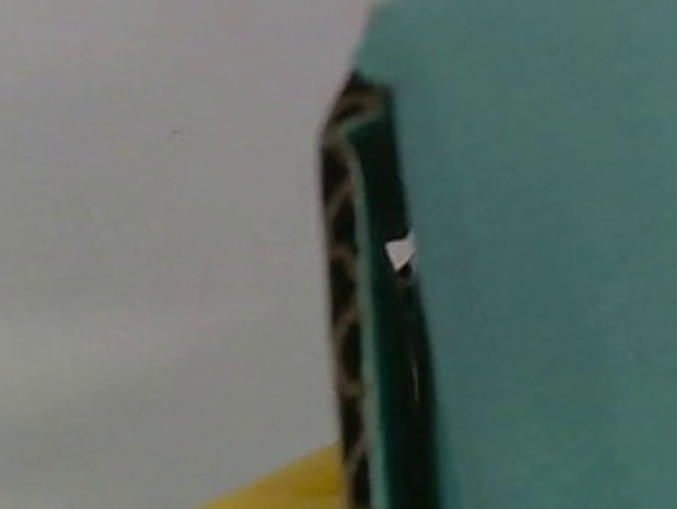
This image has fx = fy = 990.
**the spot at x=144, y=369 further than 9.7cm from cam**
Yes

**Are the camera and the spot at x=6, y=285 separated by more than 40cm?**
No

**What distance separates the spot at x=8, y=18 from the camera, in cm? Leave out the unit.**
21.1

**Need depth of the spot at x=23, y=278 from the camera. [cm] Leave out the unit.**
20.0

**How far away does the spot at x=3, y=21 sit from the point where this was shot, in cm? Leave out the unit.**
21.1

